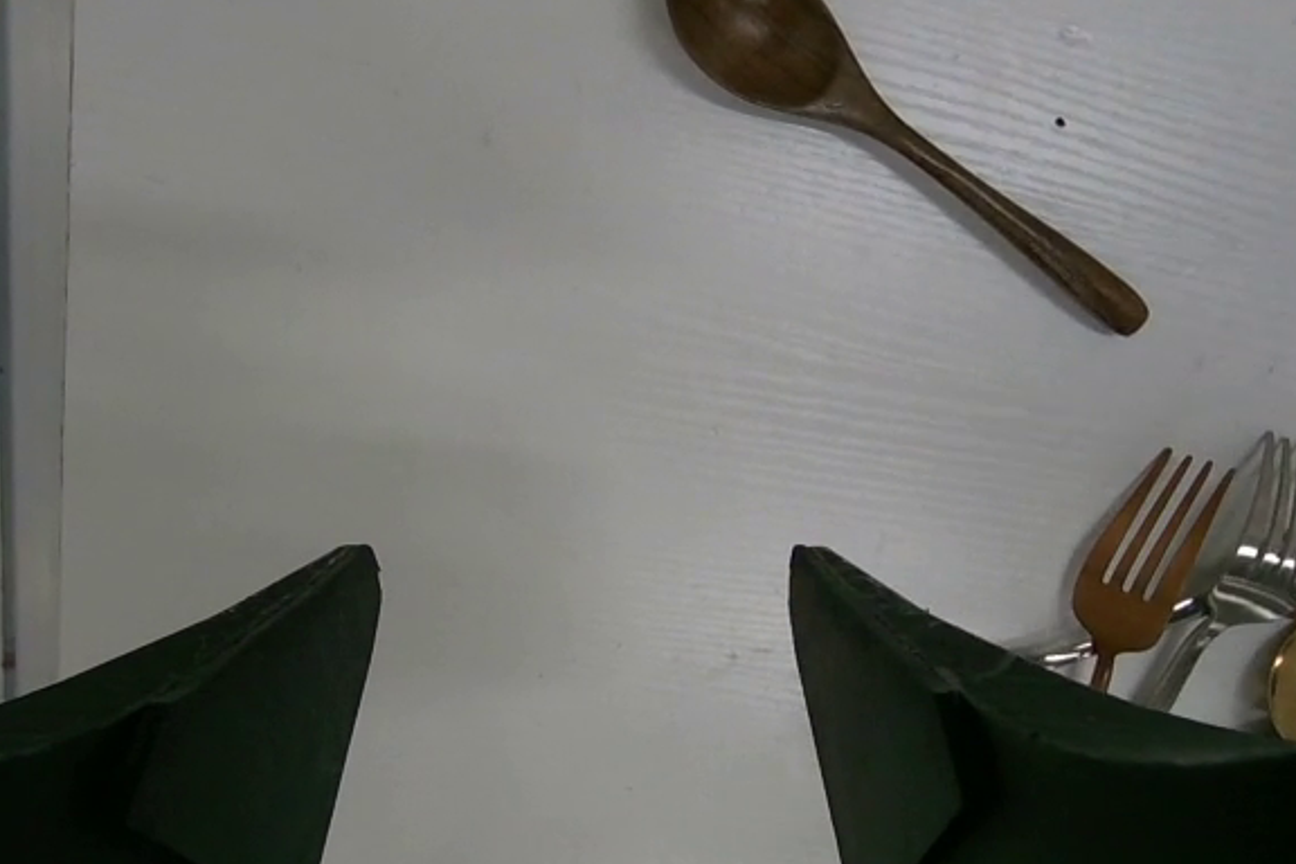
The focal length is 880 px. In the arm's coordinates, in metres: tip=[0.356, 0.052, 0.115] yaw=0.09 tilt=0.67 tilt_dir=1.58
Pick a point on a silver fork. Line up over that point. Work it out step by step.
Silver fork: pixel (1258, 547)
Spot straight below the gripper: (568, 446)
Error right in the image ≈ 0.206 m
Error up in the image ≈ -0.033 m
Image right, in the arm's axes = (cos(yaw), sin(yaw)) = (cos(0.09), sin(0.09)) = (0.996, 0.090)
Image up, in the arm's axes = (-sin(yaw), cos(yaw)) = (-0.090, 0.996)
Move = error right × image right + error up × image up = 0.206 × (0.996, 0.090) + (-0.033) × (-0.090, 0.996) = (0.208, -0.014) m
Target = tip + move = (0.356, 0.052) + (0.208, -0.014) = (0.564, 0.038) m
Distance to move = √(0.208² + (-0.014)²) = 0.208 m
Already lined up (within 0.02 m)? 0.208 ≥ 0.02, so no
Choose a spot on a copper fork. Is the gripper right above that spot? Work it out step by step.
Copper fork: pixel (1135, 570)
Spot straight below the gripper: (568, 446)
Error right in the image ≈ 0.169 m
Error up in the image ≈ -0.039 m
Image right, in the arm's axes = (cos(yaw), sin(yaw)) = (cos(0.09), sin(0.09)) = (0.996, 0.090)
Image up, in the arm's axes = (-sin(yaw), cos(yaw)) = (-0.090, 0.996)
Move = error right × image right + error up × image up = 0.169 × (0.996, 0.090) + (-0.039) × (-0.090, 0.996) = (0.172, -0.024) m
Target = tip + move = (0.356, 0.052) + (0.172, -0.024) = (0.528, 0.028) m
Distance to move = √(0.172² + (-0.024)²) = 0.174 m
Lined up (within 0.02 m)? 0.174 ≥ 0.02, so no
